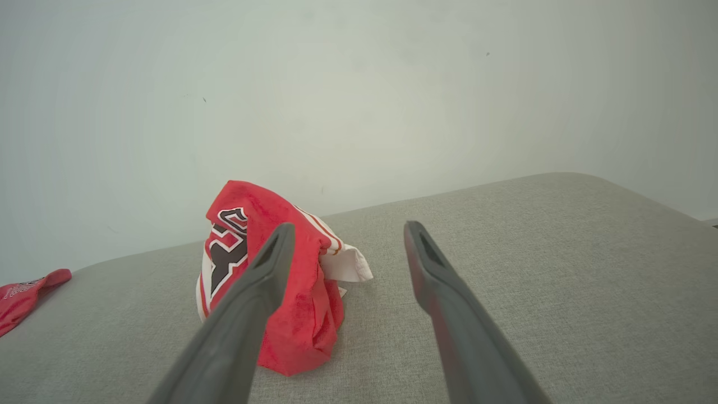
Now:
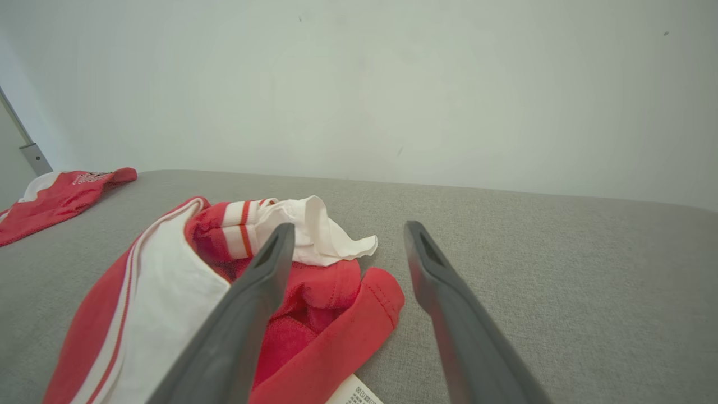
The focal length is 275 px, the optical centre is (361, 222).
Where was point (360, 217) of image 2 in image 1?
hidden
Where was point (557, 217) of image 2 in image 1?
[440, 212]
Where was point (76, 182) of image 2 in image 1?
[8, 295]
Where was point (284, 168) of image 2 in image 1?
hidden
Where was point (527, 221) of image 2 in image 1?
[417, 221]
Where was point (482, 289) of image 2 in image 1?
[382, 279]
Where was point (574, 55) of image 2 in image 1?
[427, 88]
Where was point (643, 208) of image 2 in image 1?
[505, 187]
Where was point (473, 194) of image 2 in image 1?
[378, 211]
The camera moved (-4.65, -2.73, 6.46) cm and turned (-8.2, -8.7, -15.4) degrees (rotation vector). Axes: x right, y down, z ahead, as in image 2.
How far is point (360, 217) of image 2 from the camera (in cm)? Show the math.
Same point in image 1: hidden, so can't triangulate
Depth ≈ 34.1 cm
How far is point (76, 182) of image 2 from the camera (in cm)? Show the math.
Same point in image 1: (8, 295)
Lens distortion: too large to triangulate
Depth ≈ 45.3 cm
